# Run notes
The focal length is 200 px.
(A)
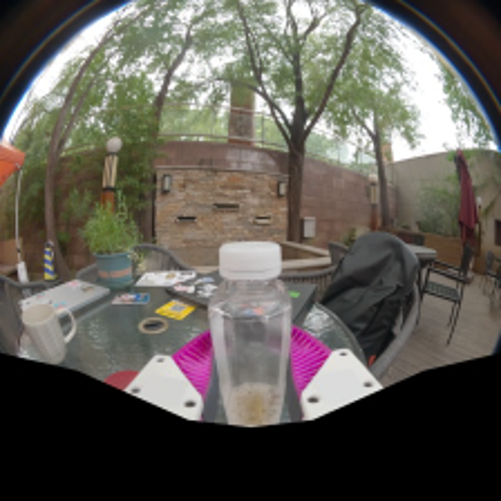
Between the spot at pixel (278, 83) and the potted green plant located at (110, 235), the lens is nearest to the potted green plant located at (110, 235).
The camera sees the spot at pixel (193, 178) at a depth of 3.28 m.
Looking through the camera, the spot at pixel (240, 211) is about 3.67 m away.
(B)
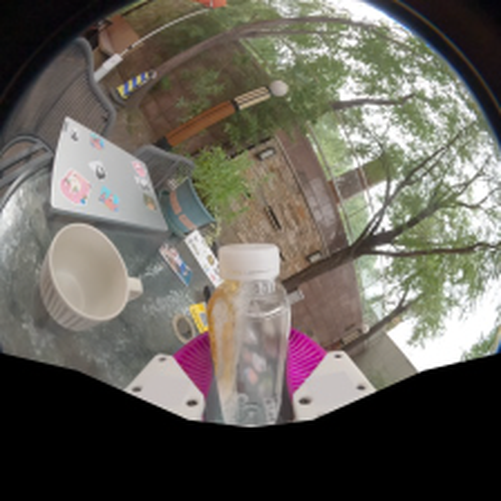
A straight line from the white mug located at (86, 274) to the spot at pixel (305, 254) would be 3.95 m long.
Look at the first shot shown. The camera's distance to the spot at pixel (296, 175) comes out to 3.73 m.
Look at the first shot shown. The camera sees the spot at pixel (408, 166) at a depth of 4.24 m.
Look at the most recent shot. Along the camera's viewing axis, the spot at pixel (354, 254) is 3.71 m out.
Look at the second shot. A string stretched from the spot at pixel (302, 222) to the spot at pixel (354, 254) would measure 1.32 m.
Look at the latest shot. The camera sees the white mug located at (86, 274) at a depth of 0.16 m.
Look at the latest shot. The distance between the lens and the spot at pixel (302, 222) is 3.66 m.
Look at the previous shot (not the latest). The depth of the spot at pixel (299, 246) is 3.26 m.
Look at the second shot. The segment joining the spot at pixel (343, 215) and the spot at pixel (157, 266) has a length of 4.01 m.
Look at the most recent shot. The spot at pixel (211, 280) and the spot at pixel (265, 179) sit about 3.02 m from each other.
